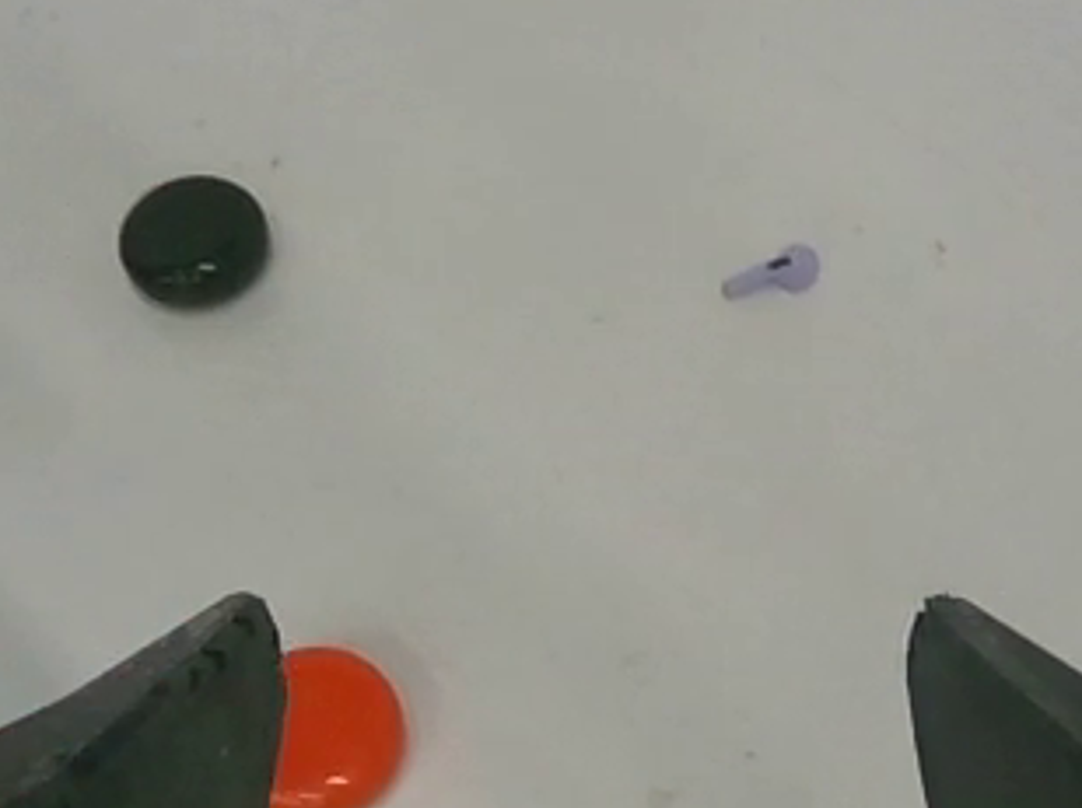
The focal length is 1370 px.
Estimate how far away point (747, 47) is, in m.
0.519
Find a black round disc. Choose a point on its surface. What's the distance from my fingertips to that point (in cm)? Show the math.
Where the fingertips would meet: at (597, 626), depth ≈ 14.9 cm
Black round disc: at (197, 236), depth ≈ 44.7 cm
Forward = object depth − fingertip depth = 44.7 − 14.9 = 29.8 cm
Right of the fingertips ≈ -13.4 cm
Down from the fingertips ≈ -9.3 cm
Total distance = √(forward² + right² + down²) = √(29.8² + (-13.4)² + (-9.3)²) = 34.0 cm
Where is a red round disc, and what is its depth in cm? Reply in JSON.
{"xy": [337, 743], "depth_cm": 36.1}
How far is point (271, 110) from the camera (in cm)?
50.1
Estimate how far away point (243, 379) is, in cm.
44.0
